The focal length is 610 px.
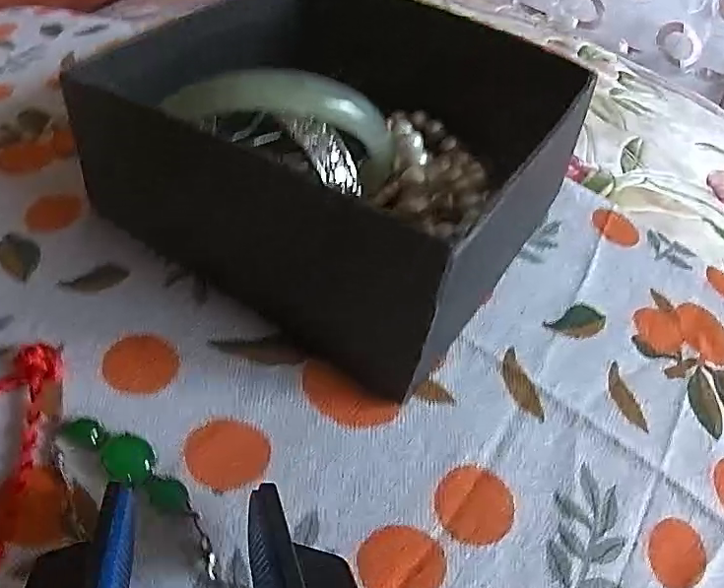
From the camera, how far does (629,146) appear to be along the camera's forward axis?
0.863m

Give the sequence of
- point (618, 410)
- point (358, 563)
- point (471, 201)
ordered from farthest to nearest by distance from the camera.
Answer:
point (471, 201), point (618, 410), point (358, 563)

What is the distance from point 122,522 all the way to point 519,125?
185mm

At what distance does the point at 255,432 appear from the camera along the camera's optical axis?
14.7 centimetres

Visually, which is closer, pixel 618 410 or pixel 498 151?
pixel 618 410

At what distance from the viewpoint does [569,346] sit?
0.182m

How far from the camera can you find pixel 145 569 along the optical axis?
11.8cm

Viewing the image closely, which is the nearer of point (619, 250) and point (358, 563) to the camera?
point (358, 563)

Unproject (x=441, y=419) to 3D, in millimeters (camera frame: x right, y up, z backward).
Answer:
(22, -32, -158)

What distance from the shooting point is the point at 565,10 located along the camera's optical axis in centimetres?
175.0

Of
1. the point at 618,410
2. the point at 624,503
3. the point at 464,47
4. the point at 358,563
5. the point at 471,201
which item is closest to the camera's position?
the point at 358,563

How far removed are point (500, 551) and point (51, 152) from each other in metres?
0.216

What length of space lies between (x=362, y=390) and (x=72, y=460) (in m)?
0.077

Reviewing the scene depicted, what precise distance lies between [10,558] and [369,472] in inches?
3.49

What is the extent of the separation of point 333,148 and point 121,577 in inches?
4.16

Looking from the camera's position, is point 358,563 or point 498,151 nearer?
point 358,563

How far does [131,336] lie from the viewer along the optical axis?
162 millimetres

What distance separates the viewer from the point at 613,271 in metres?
0.210

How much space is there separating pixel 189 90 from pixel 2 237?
9.5 centimetres

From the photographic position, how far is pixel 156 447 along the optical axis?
139 mm

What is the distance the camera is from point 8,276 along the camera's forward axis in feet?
0.561

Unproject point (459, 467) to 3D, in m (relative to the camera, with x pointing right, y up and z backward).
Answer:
(0.026, -0.042, -0.148)

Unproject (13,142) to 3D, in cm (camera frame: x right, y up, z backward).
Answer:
(-14.4, 6.9, -22.4)
